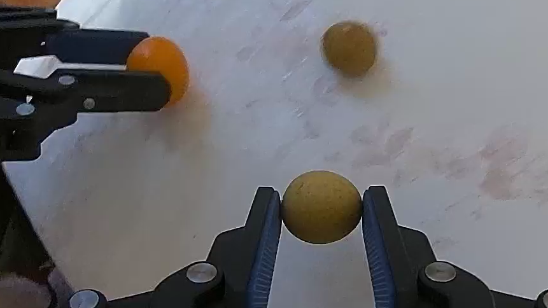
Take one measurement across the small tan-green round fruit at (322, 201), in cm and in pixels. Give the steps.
True size ≈ 2.3 cm
Edge pixels: (322, 170), (322, 244)
Size in the image = 244 − 170 = 74 px
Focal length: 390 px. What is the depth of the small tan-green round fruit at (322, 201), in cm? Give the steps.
Distance = focal length × true size / size in the image = 390 × 2.3 / 74 = 12.1 cm
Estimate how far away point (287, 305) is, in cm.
13.8
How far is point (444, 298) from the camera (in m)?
0.070
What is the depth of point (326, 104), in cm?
17.4
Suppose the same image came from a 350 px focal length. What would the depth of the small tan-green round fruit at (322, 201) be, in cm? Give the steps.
Distance = focal length × true size / size in the image = 350 × 2.3 / 74 = 10.9 cm
